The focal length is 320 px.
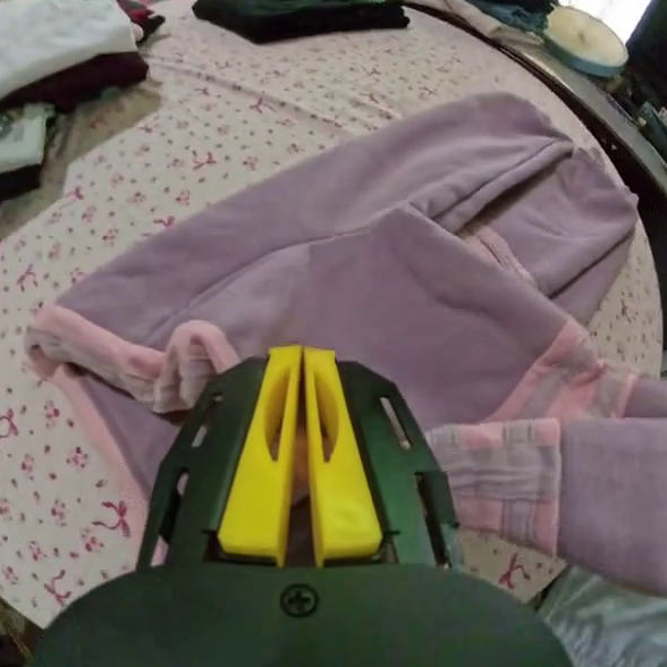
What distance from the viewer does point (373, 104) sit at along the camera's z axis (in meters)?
0.338

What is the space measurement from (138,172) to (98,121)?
6.03 inches

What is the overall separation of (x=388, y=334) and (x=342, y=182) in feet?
0.444

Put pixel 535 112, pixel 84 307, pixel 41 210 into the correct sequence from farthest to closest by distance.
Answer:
pixel 535 112, pixel 41 210, pixel 84 307

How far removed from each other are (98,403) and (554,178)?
485 mm

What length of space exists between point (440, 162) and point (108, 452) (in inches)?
14.10

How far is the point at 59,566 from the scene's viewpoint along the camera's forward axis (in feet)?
0.440

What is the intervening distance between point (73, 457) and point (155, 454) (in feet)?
0.233

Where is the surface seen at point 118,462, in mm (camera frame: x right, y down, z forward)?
(-142, 85, 170)

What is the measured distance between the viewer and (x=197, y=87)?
0.318 m

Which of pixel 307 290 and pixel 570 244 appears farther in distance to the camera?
pixel 570 244

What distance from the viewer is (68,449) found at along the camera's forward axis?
16.7 centimetres

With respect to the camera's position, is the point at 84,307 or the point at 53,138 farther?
the point at 53,138

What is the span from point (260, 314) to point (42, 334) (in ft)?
0.514

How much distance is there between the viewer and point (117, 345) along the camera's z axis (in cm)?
16.5

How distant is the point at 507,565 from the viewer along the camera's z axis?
184mm

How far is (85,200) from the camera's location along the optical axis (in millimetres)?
238

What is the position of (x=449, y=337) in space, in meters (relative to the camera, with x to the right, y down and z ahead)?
(0.075, 0.002, 0.200)

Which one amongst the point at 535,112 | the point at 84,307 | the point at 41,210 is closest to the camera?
the point at 84,307

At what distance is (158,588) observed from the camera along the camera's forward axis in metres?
0.040

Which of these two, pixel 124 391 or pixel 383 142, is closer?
pixel 124 391

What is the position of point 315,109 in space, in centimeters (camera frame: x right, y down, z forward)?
(-1.5, -26.0, 31.9)

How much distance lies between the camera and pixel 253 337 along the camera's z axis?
7.59 inches
